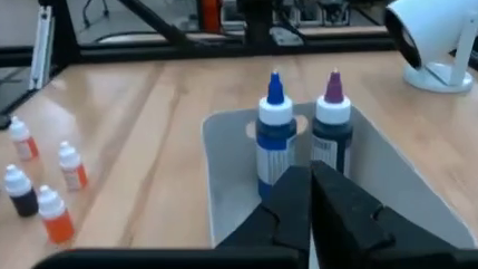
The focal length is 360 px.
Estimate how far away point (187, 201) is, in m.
0.337
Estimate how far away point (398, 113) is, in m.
0.482
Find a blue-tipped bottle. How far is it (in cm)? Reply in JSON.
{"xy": [275, 121], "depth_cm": 28.8}
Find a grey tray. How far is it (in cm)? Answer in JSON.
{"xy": [384, 173], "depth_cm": 27.5}
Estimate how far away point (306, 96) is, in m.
0.534
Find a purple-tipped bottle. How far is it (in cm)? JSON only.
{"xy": [332, 128], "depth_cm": 28.9}
